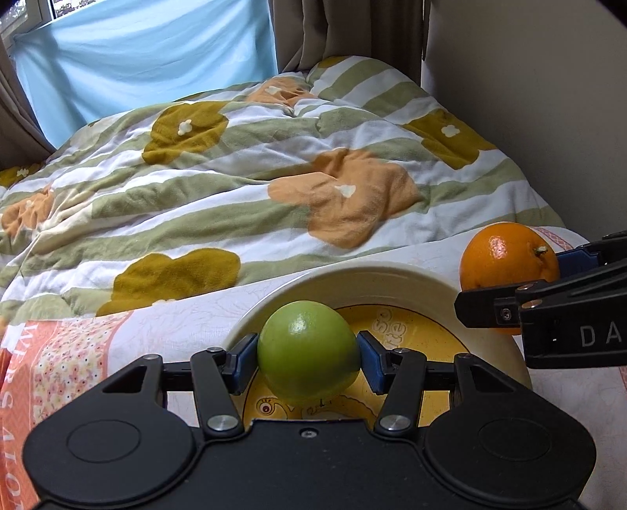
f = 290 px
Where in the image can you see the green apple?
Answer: <308, 353>
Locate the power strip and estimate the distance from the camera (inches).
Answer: Not visible.
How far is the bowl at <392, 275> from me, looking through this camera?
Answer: Approx. 7.4 in.
